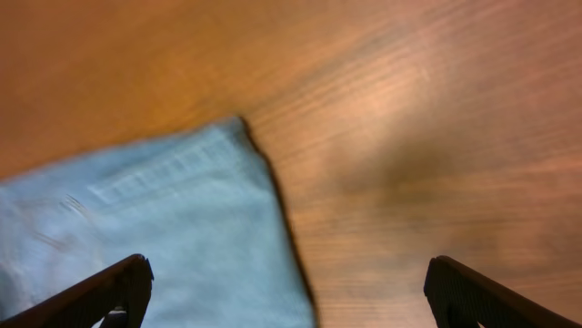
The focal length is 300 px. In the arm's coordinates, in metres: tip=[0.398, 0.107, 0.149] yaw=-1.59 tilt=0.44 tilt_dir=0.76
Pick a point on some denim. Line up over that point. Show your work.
Denim: at (168, 199)
Where the gripper would land: (349, 183)
Offset right in the picture ≈ -0.180 m
Offset up in the picture ≈ -0.026 m
Picture right, in the arm's axes = (cos(yaw), sin(yaw)) = (cos(-1.59), sin(-1.59)) = (-0.019, -1.000)
Picture up, in the arm's axes = (-sin(yaw), cos(yaw)) = (1.000, -0.019)
Move = offset right · picture right + offset up · picture up = -0.180 · (-0.019, -1.000) + (-0.026) · (1.000, -0.019) = (-0.023, 0.180) m
Target = tip + move = (0.398, 0.107) + (-0.023, 0.180) = (0.375, 0.287) m
Distance to move = √((-0.023)² + 0.180²) = 0.181 m
Already lined up (within 0.02 m)? 0.181 ≥ 0.02, so no
